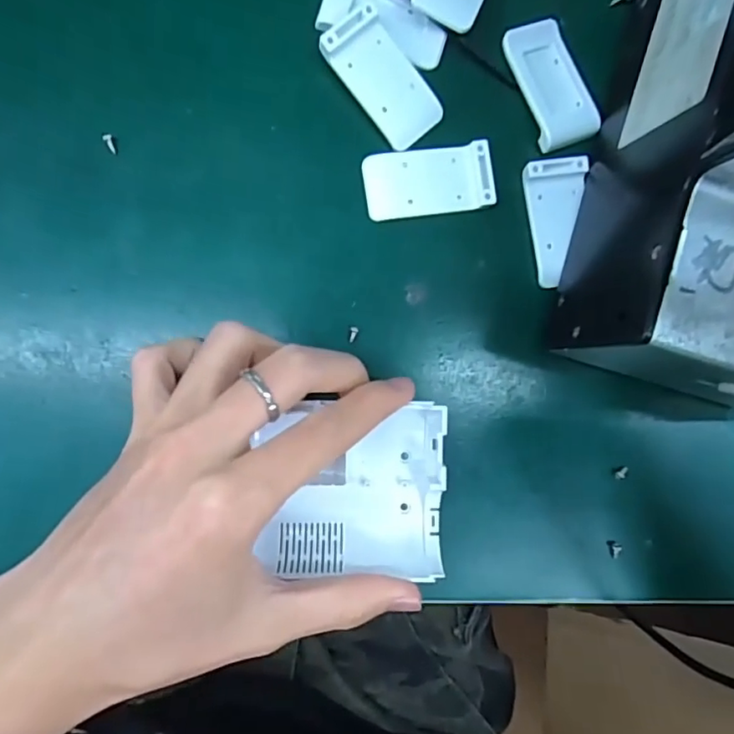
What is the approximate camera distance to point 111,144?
0.227 metres

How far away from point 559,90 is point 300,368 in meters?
0.175

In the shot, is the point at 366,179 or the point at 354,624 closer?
the point at 354,624

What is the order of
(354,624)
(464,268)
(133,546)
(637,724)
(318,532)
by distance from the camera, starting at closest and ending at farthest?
1. (133,546)
2. (354,624)
3. (318,532)
4. (464,268)
5. (637,724)

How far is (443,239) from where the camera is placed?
0.246 metres

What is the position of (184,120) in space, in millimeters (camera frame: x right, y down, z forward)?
(-77, -104, 234)

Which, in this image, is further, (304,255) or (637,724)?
(637,724)

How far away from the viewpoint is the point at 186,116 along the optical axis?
234 mm

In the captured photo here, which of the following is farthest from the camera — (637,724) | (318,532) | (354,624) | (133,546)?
(637,724)

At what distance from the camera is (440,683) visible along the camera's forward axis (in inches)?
13.55

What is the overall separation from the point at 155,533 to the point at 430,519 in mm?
111

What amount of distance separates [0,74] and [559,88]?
0.235 meters

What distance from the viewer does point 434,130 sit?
245 mm

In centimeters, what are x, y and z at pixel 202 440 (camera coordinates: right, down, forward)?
(-5.1, 2.3, 17.3)

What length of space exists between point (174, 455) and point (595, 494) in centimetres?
19.1

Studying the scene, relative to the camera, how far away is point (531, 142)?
25.1 centimetres

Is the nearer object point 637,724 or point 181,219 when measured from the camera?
point 181,219

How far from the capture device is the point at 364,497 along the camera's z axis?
0.229 m

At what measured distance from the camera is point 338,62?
232 millimetres

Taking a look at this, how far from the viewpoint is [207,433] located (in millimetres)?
174

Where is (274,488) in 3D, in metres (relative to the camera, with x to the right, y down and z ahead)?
(-0.028, 0.036, 0.167)

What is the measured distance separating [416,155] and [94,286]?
146 millimetres

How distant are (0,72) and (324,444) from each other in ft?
0.658
